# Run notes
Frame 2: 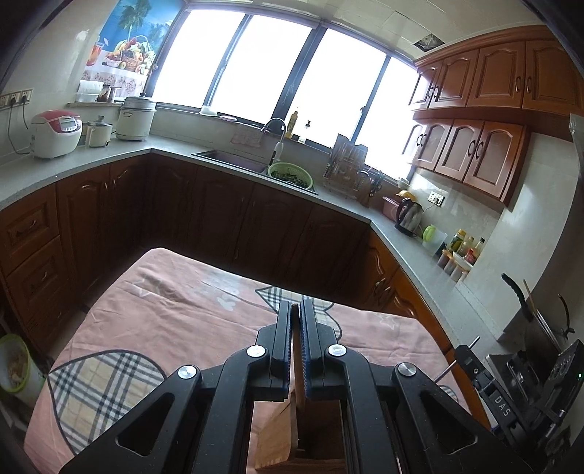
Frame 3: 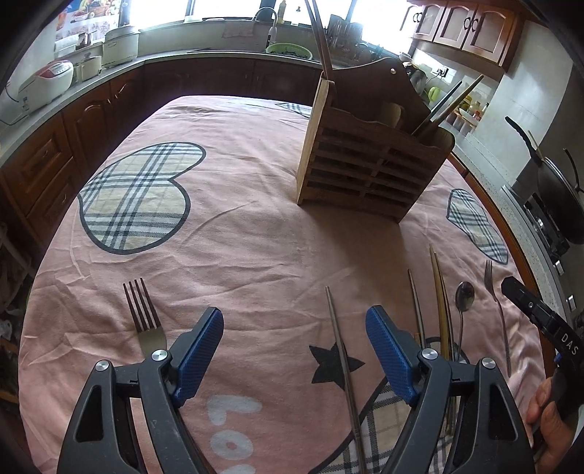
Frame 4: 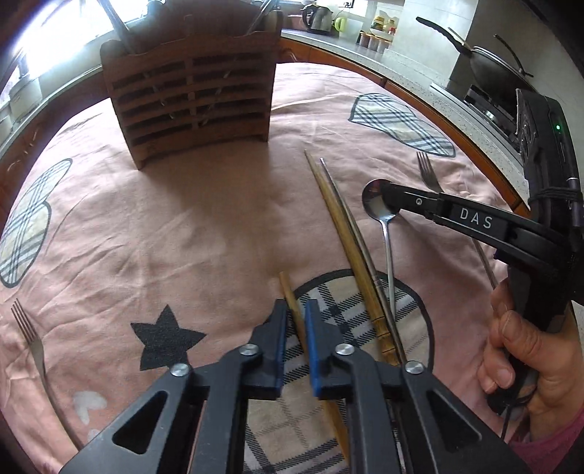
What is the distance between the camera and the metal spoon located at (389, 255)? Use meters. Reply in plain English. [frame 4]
The metal spoon located at (389, 255) appears at a camera distance of 0.15 metres.
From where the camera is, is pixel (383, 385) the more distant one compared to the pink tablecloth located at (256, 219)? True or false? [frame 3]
False
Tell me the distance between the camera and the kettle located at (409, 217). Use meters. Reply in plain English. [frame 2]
The distance from the camera to the kettle located at (409, 217) comes out to 1.35 metres.
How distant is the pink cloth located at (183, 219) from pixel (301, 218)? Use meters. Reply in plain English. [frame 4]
Measured in 3D, the distance from pixel (301, 218) to the pink cloth located at (183, 219) is 0.08 metres.
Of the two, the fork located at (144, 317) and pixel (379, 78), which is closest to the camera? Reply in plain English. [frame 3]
When the fork located at (144, 317) and pixel (379, 78) are compared by distance to the camera, the closer is the fork located at (144, 317).
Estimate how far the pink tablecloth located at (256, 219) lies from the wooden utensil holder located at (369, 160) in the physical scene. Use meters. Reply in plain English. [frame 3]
Taking depth into account, the wooden utensil holder located at (369, 160) and the pink tablecloth located at (256, 219) are 0.13 metres apart.
